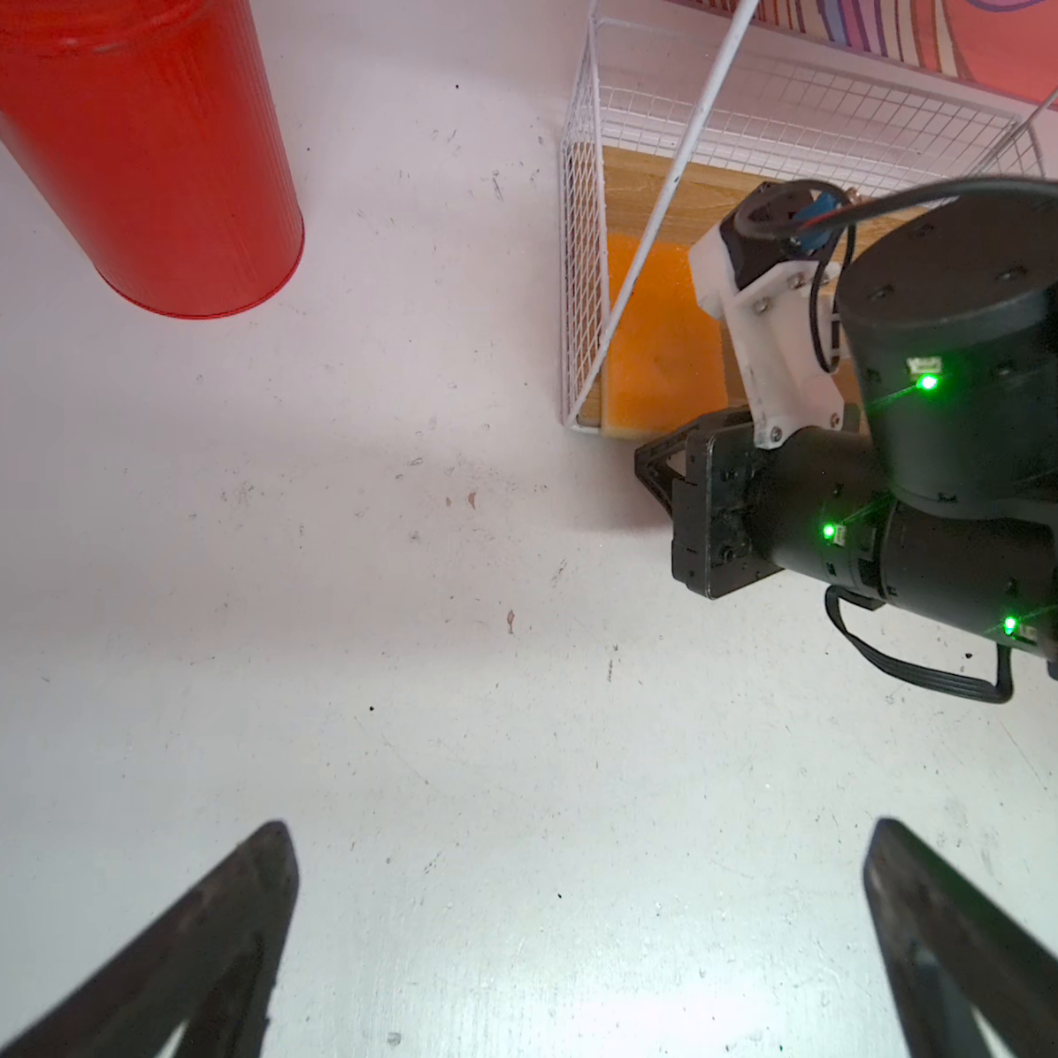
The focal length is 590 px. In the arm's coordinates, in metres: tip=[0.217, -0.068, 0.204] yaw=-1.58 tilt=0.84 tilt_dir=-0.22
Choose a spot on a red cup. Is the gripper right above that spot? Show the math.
Red cup: pixel (123, 97)
Going straight down, the gripper lands at: (474, 794)
Error right in the picture ≈ -0.143 m
Error up in the picture ≈ 0.218 m
Picture right, in the arm's axes = (cos(yaw), sin(yaw)) = (cos(-1.58), sin(-1.58)) = (-0.009, -1.000)
Picture up, in the arm's axes = (-sin(yaw), cos(yaw)) = (1.000, -0.009)
Move = error right · picture right + error up · picture up = -0.143 · (-0.009, -1.000) + 0.218 · (1.000, -0.009) = (0.219, 0.141) m
Target = tip + move = (0.217, -0.068) + (0.219, 0.141) = (0.436, 0.073) m
Length of the move = √(0.219² + 0.141²) = 0.260 m
Lined up (within 0.02 m)? 0.260 ≥ 0.02, so no
